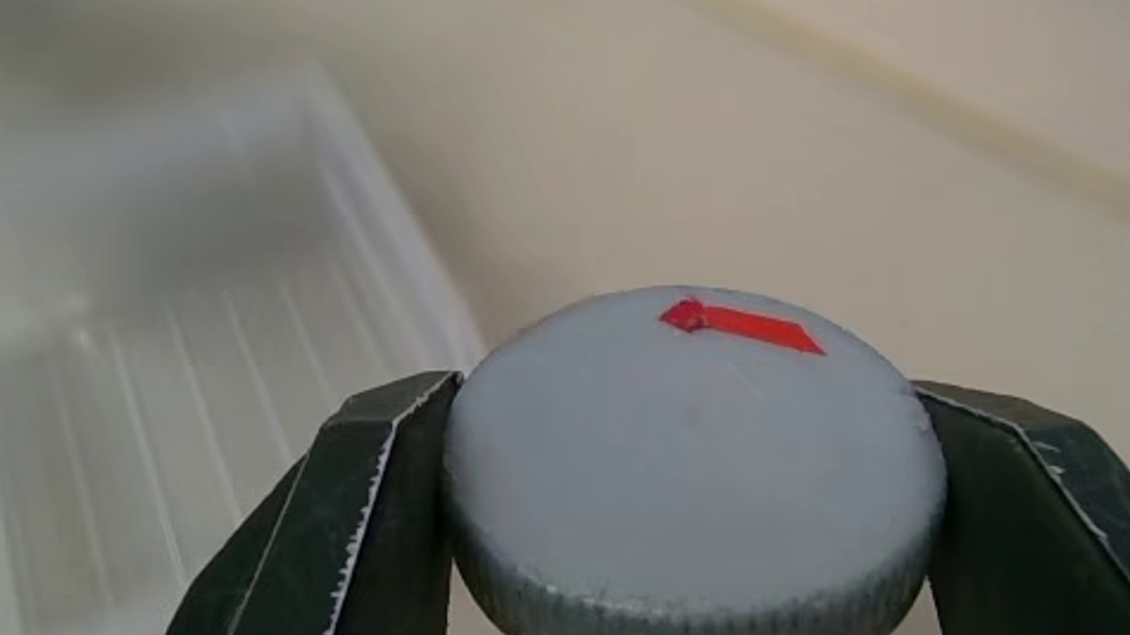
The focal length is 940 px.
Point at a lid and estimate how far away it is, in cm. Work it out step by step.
Location: (691, 481)
Edges: (446, 492), (945, 492)
Apparent size = 945 - 446 = 499 px
Physical size ≈ 4.5 cm
Depth = focal length · physical size / apparent size = 940 · 4.5 / 499 = 8.5 cm
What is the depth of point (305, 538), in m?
0.07
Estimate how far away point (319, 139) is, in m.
0.25
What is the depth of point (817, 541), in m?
0.08
